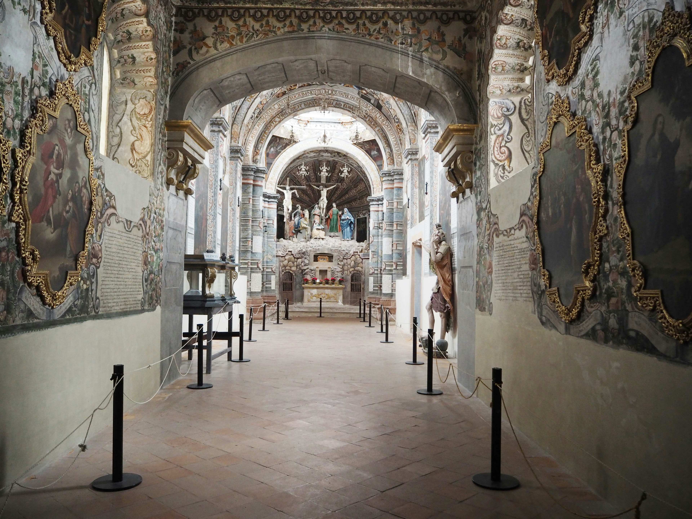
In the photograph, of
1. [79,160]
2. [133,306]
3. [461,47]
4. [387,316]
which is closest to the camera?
[79,160]

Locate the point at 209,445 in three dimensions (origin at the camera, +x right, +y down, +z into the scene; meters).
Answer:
(-1.30, 1.77, 5.05)

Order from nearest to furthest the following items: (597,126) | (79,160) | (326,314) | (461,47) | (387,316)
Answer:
1. (597,126)
2. (79,160)
3. (461,47)
4. (387,316)
5. (326,314)

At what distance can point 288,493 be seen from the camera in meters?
3.92

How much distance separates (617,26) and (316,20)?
5356 millimetres

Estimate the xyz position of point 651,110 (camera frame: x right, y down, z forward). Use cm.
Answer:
(187, -91, 325)

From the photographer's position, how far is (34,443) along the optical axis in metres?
4.26

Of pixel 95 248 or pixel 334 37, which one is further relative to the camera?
pixel 334 37

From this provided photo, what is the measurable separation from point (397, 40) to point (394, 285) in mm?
15832

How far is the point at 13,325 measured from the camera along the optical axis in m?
3.93

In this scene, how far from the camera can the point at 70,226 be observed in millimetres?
4863

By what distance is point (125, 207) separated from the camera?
621cm

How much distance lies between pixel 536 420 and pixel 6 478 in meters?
4.49

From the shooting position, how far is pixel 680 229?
2979 mm

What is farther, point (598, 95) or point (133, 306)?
point (133, 306)

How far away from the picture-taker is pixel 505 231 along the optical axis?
6234 mm

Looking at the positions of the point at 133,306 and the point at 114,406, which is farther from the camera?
the point at 133,306

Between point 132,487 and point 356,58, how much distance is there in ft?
21.7

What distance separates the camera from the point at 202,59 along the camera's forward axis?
7977 mm

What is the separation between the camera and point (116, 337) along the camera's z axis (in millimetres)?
5902

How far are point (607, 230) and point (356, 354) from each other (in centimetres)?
816

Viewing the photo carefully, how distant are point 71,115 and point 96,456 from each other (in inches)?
122

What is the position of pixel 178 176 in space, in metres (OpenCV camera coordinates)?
(-2.52, -1.25, 7.98)
